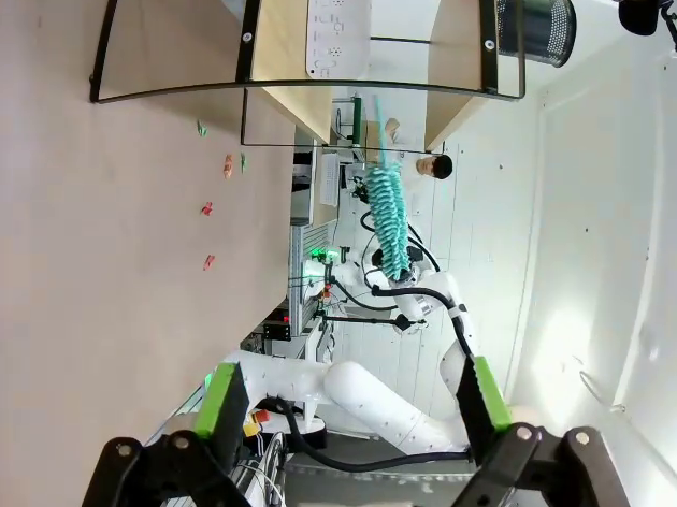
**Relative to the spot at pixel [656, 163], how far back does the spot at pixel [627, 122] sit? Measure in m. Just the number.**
0.28

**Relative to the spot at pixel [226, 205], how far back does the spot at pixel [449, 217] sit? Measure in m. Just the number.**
3.11

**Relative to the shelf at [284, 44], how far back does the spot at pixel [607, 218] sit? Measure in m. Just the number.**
1.89

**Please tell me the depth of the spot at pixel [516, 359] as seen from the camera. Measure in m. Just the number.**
3.84

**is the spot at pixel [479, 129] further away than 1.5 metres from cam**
Yep

